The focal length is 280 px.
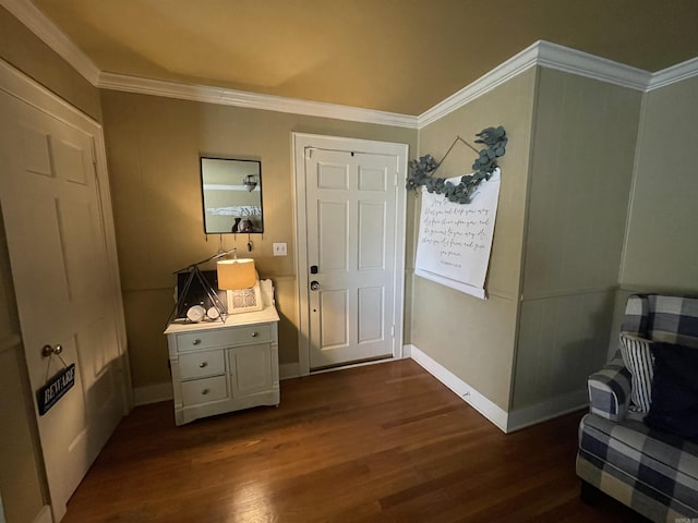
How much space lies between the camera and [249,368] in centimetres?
203

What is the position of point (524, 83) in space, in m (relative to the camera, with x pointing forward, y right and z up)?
(1.64, 1.02, 1.04)

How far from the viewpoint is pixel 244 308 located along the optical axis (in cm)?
215

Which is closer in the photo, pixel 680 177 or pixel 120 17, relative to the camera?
pixel 120 17

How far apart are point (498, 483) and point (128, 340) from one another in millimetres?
2579

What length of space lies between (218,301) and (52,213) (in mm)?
1018

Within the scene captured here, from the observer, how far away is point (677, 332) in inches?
59.1

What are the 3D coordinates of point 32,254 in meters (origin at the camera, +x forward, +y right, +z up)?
(1.25, -1.41, 0.03)

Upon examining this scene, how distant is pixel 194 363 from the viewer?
189cm

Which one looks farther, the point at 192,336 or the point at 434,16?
the point at 192,336

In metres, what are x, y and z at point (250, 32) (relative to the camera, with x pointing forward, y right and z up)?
(1.45, -0.51, 1.18)

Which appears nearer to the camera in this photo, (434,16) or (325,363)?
(434,16)

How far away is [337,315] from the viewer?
263 cm

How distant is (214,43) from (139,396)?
2.45 m

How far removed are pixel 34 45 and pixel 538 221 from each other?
278 cm

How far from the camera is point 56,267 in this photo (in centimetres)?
140

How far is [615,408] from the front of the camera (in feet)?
4.41

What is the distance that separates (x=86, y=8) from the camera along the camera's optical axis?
4.22ft

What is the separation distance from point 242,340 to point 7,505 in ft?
3.70

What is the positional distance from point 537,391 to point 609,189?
144 centimetres

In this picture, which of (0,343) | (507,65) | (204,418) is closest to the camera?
(0,343)

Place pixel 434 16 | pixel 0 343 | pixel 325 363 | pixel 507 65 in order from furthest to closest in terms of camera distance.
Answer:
pixel 325 363, pixel 507 65, pixel 434 16, pixel 0 343

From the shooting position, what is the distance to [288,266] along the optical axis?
2422mm
